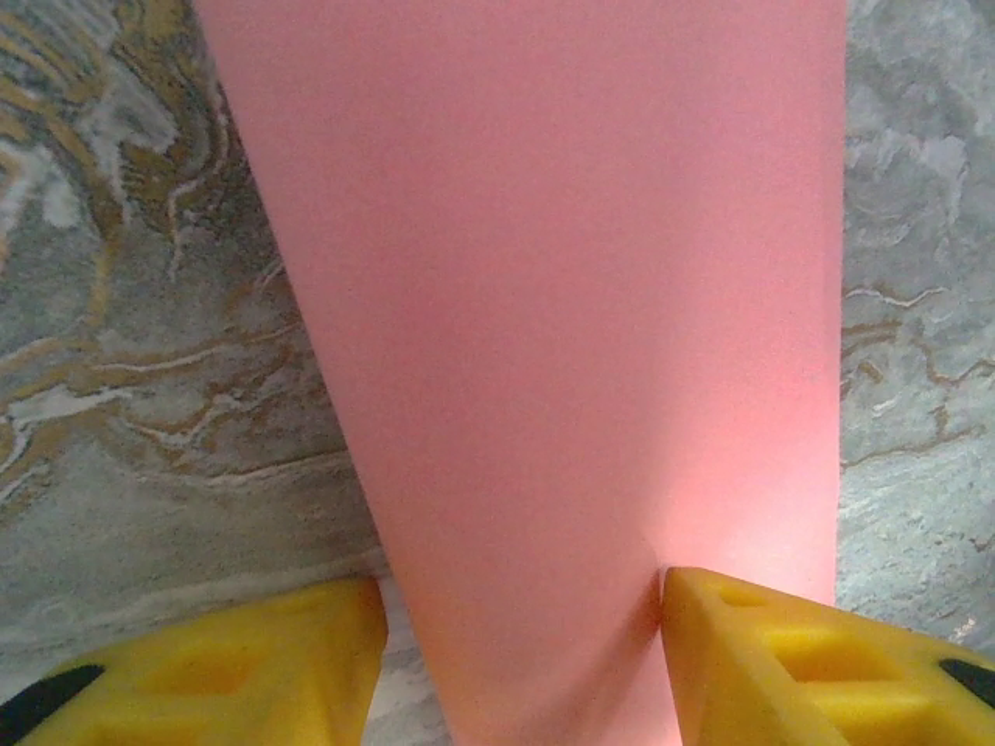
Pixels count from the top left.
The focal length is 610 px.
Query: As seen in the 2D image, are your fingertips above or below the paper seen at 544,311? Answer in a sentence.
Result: The fingertips appear below the paper seen at 544,311 in the 2D image.
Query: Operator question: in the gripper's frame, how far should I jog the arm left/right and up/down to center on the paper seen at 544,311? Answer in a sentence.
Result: The gripper should go 4 mm to the right and 44 mm up.
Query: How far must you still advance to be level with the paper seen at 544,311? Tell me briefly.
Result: About 9 mm, forward only.
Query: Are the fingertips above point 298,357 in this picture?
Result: No.
